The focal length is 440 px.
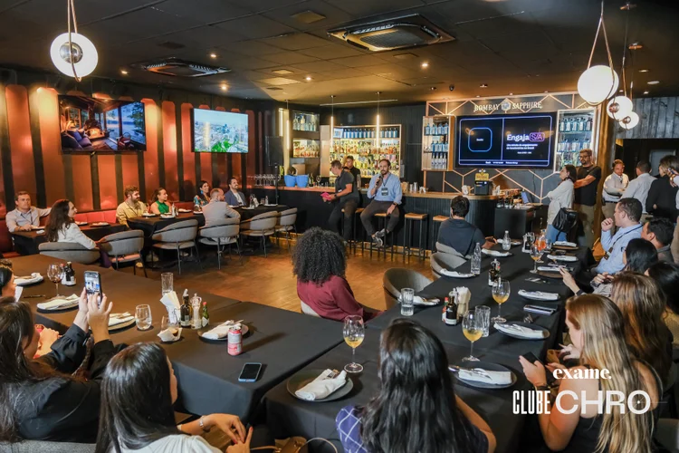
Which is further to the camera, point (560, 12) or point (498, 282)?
point (560, 12)

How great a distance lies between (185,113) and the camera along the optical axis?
9680 millimetres

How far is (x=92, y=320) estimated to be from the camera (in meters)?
2.26

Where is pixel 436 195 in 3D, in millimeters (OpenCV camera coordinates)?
(1789, -574, 8172)

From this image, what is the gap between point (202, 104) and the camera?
32.7 ft

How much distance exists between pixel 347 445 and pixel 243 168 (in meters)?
10.3

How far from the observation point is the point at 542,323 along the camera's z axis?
2.59 metres

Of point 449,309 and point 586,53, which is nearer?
point 449,309

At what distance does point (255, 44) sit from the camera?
5.71 meters

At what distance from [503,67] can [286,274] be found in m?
4.72

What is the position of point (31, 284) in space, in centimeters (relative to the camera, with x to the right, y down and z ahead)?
(-240, 45, 346)

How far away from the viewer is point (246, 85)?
29.1ft

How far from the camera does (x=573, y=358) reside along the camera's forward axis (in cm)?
224

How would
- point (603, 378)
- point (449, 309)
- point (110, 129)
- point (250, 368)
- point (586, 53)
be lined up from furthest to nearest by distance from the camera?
point (110, 129)
point (586, 53)
point (449, 309)
point (250, 368)
point (603, 378)

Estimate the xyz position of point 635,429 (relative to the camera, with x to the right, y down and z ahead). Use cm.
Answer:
(105, 72, 157)

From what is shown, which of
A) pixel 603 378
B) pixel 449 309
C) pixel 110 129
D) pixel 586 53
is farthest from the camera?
pixel 110 129

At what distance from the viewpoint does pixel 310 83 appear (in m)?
8.57

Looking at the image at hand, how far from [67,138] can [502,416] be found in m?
8.34

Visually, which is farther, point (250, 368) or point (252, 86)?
point (252, 86)

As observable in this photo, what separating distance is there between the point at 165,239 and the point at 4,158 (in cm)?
299

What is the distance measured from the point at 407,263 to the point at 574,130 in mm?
5124

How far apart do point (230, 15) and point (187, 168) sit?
19.3ft

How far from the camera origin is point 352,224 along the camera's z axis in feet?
29.5
